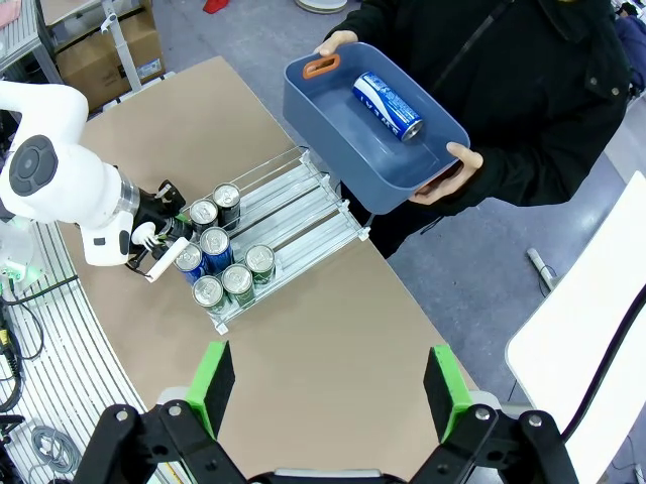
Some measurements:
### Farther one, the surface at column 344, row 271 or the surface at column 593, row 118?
surface at column 344, row 271

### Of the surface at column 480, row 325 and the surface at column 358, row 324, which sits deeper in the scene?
surface at column 480, row 325

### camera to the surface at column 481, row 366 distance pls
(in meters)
1.69

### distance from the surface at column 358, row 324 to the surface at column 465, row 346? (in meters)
1.23

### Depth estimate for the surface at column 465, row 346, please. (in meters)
1.72

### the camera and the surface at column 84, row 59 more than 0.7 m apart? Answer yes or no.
Yes.

